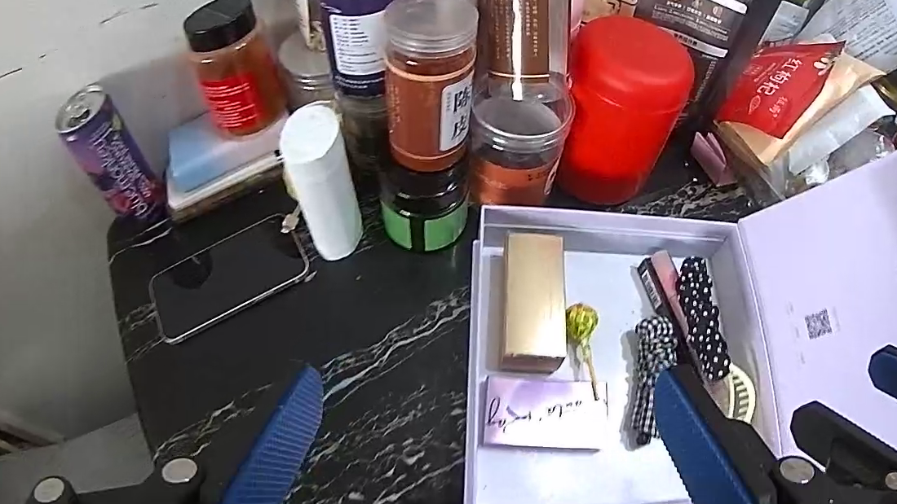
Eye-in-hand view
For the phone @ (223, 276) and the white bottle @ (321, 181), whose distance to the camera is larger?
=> the phone
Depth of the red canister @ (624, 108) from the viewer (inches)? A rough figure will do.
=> 14 inches
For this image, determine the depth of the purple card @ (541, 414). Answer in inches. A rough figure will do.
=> 13 inches
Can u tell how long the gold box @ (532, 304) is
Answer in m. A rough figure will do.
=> 0.11 metres
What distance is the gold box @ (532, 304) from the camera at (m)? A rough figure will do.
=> 0.35 metres
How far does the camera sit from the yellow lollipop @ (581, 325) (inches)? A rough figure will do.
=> 14 inches
